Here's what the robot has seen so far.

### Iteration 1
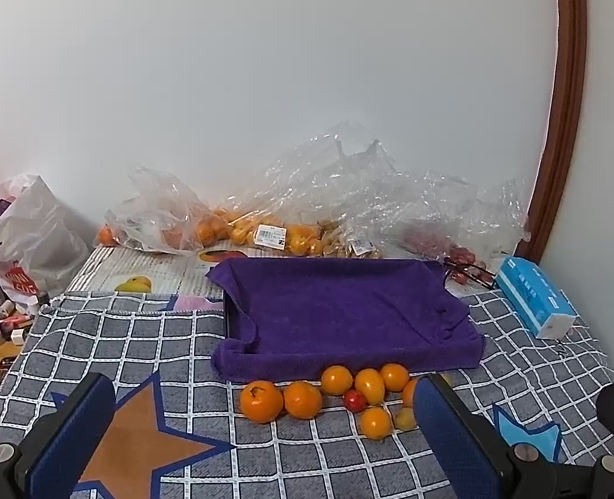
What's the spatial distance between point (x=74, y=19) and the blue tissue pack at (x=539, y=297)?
They're about 96.3 centimetres apart.

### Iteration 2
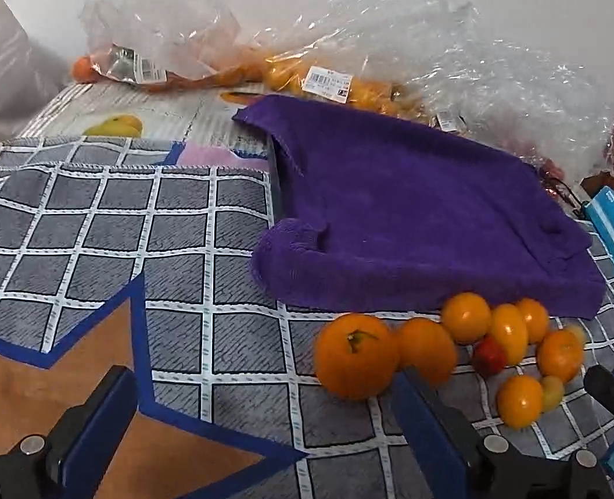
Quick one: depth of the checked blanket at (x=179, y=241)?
It's about 20.9 centimetres away.
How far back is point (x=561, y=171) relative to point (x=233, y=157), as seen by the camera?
Looks like 17.1 centimetres.
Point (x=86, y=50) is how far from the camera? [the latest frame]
Somewhere near 41.0 centimetres.
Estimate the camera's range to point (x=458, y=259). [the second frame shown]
Somewhere near 26.8 centimetres.

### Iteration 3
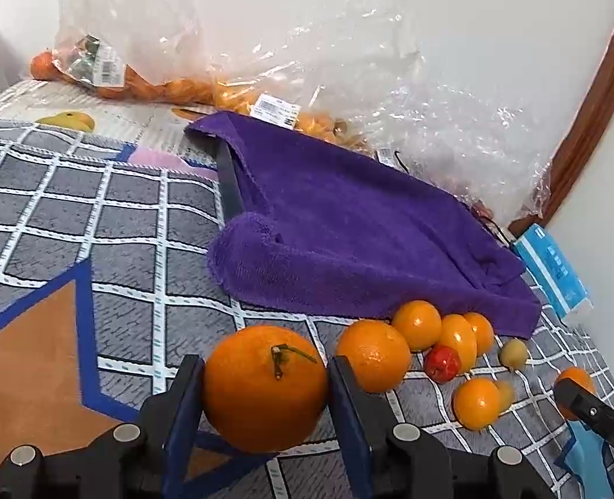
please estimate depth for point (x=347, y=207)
It's about 34.4 centimetres away.
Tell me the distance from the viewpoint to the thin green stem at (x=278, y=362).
Estimated at 10.0 centimetres.
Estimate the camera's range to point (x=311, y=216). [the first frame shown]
64.5 centimetres, roughly.
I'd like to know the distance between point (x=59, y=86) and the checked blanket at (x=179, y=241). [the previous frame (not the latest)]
Estimated: 47.5 centimetres.

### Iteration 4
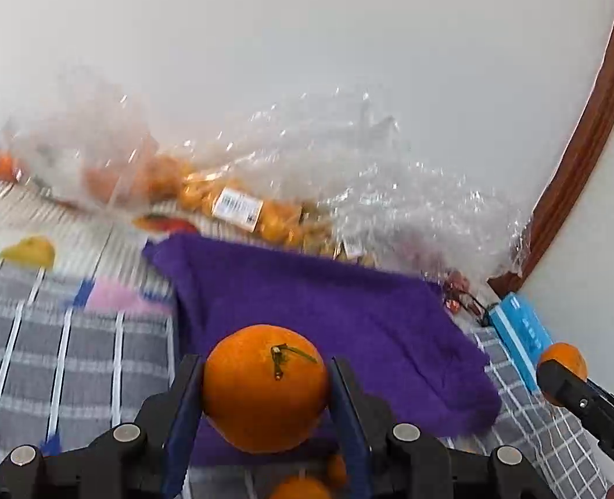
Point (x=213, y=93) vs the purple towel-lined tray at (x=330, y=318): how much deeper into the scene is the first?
Depth difference is 6.8 centimetres.
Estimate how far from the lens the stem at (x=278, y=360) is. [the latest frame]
Looks like 10.1 centimetres.

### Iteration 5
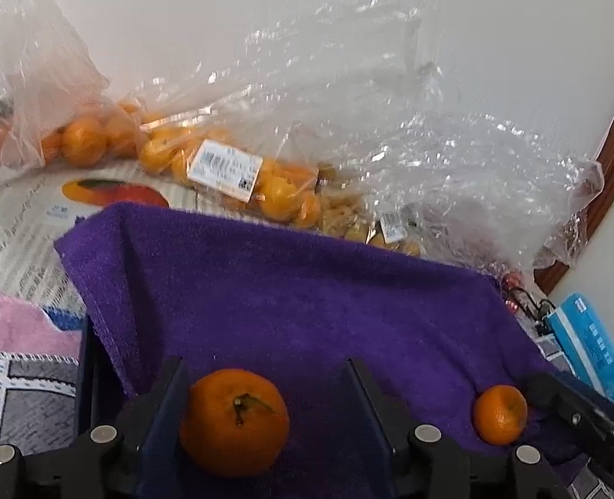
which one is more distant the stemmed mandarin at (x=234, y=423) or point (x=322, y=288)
That's point (x=322, y=288).
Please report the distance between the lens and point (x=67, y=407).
10.9 centimetres from the camera.
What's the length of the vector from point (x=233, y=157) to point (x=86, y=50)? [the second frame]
Around 37.9 centimetres.
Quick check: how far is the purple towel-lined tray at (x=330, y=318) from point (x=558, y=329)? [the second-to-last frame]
Estimated: 58.3 centimetres.

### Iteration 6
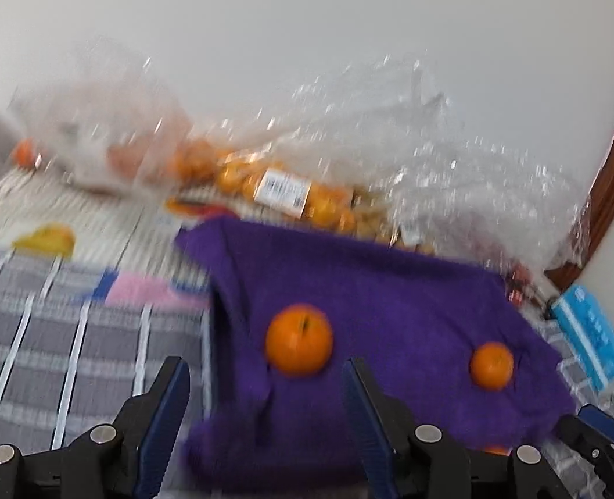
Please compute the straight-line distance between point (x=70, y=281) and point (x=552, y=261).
Looks like 70.1 centimetres.
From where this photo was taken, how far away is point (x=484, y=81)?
Close to 44.4 centimetres.
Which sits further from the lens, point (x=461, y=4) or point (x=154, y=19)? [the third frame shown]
It's point (x=461, y=4).
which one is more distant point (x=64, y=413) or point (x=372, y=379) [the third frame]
The more distant is point (x=372, y=379).
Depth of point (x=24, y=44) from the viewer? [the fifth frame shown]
Estimated at 13.2 centimetres.
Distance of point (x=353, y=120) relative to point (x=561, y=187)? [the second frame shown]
approx 36.1 centimetres
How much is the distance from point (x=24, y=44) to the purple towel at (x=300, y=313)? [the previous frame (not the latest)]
Just about 24.0 centimetres.
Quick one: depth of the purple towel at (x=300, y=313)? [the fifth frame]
21.7 centimetres, roughly.
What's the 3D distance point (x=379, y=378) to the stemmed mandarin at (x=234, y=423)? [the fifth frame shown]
Just about 11.9 centimetres.
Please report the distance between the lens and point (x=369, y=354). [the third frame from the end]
Close to 34.6 centimetres.
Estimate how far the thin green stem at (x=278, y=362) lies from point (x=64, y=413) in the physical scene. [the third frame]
They're about 8.3 centimetres apart.
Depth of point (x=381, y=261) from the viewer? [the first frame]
Approximately 58.2 centimetres.
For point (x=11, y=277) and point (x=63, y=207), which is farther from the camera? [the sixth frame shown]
Point (x=63, y=207), by depth.
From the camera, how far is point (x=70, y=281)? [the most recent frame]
It's 21.4 centimetres away.
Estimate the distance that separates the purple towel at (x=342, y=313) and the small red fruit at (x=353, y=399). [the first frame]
Best guess: 16.2 centimetres.
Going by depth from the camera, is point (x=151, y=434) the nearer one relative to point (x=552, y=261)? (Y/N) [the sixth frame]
Y
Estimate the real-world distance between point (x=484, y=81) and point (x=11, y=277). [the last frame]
Close to 60.4 centimetres.
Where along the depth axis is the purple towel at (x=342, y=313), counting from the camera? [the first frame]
About 49.7 centimetres.
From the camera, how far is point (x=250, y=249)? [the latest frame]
Roughly 29.0 centimetres from the viewpoint.
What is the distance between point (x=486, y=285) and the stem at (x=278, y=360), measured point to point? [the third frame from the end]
Just about 73.3 centimetres.
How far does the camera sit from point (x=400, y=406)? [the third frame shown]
Maybe 18.0 centimetres.
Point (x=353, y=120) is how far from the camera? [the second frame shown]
The depth is 33.6 centimetres.
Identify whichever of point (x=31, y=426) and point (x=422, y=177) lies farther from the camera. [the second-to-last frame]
Point (x=422, y=177), it's more distant.
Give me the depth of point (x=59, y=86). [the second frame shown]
Estimated at 43.6 centimetres.
